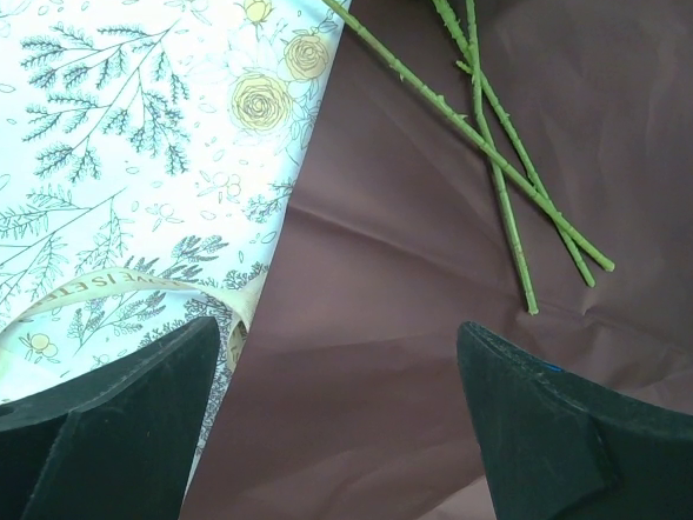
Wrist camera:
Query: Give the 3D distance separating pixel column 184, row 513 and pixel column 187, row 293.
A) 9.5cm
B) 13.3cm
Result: B
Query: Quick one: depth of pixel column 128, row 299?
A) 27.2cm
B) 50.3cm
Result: A
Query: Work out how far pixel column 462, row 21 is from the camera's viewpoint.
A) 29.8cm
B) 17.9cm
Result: A
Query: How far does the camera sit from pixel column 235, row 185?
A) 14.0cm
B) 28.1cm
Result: B
